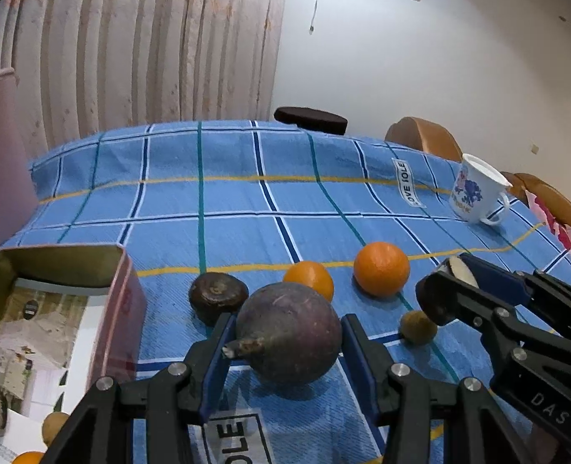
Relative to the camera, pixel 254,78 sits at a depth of 1901 mm.
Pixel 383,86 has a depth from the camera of 2045 mm.
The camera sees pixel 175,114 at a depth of 1170 mm.
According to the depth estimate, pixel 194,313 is 158 mm from the camera.
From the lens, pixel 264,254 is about 216 mm away.
